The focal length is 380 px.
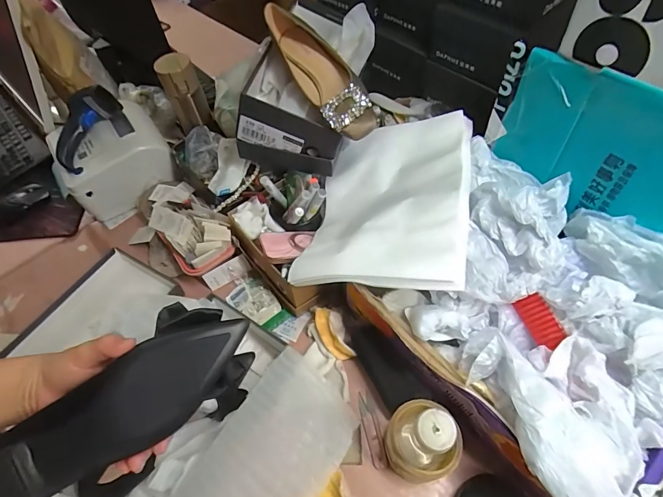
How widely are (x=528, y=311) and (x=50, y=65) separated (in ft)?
2.93

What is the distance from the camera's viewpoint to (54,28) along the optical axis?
75.1cm

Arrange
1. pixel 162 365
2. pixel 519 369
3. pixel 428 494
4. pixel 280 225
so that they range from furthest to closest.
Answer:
pixel 280 225, pixel 428 494, pixel 519 369, pixel 162 365

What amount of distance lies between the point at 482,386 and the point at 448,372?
3.9cm

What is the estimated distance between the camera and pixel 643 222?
46.4 centimetres

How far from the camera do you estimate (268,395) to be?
49.4cm

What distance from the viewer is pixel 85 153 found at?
0.71m

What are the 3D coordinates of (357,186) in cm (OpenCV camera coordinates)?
(4.4, -10.5, 64.7)

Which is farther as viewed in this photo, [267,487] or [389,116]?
[389,116]

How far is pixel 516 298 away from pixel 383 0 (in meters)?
0.63

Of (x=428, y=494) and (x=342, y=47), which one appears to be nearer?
(x=428, y=494)

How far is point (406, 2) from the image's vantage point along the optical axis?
0.75 m

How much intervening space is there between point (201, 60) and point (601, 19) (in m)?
1.19

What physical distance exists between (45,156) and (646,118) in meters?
1.03

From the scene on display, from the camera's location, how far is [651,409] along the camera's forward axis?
0.41 meters

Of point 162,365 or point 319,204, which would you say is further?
point 319,204

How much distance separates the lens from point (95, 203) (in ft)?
2.37

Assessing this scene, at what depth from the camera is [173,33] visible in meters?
1.17

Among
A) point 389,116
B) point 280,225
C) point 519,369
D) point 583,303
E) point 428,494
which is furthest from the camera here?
point 389,116

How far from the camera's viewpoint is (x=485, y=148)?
579 millimetres

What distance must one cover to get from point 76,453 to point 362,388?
0.38 meters

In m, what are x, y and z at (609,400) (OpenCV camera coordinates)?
(0.301, 0.164, 0.416)

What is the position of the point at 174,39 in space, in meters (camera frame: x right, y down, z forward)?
(-0.488, -0.648, 1.191)
